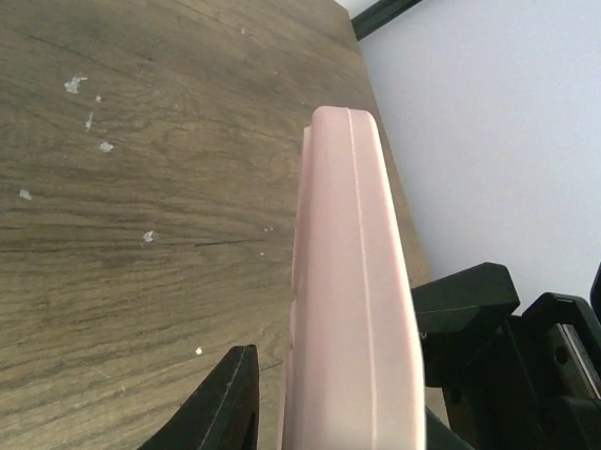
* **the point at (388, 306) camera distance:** 0.063 meters
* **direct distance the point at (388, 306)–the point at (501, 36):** 0.698 meters
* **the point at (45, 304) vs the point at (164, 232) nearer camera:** the point at (45, 304)
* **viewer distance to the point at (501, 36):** 0.620 meters
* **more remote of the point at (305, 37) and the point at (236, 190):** the point at (305, 37)
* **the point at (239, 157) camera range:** 0.376 meters
